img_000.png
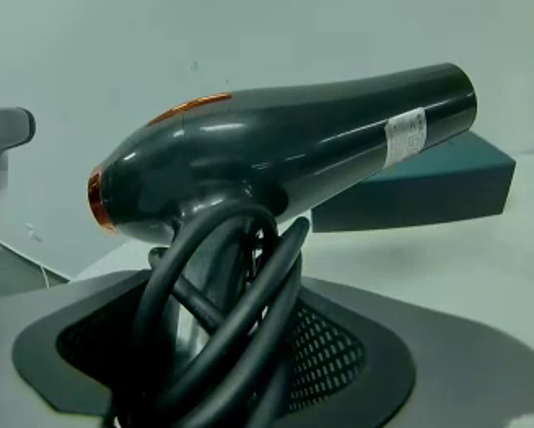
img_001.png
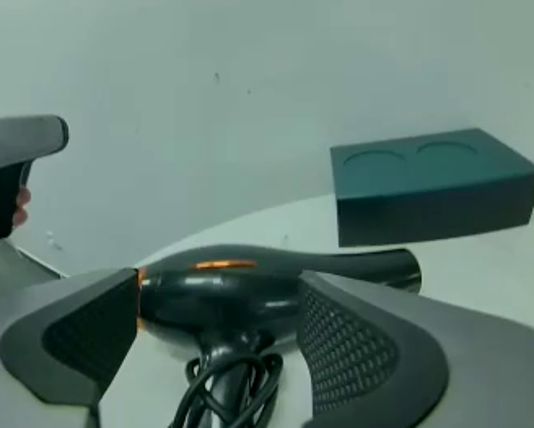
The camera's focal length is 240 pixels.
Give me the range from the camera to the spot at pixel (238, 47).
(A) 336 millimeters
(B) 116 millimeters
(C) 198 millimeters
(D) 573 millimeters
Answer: (A)
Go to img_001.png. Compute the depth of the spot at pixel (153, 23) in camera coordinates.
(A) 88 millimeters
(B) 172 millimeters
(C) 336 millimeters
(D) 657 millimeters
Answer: (C)
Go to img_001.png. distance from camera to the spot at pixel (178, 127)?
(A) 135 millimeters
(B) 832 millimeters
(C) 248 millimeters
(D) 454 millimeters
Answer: (D)
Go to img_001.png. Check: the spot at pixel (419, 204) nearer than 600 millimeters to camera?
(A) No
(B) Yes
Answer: (B)
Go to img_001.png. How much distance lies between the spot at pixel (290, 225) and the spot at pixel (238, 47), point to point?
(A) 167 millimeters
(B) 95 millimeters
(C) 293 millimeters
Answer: (C)
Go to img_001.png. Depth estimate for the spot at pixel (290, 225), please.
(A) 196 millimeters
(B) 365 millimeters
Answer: (B)
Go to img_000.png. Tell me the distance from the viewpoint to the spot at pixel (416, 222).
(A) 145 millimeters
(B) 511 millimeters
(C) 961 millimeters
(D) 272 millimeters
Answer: (D)
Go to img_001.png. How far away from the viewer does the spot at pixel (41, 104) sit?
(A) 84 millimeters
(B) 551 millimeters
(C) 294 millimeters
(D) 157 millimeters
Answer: (B)
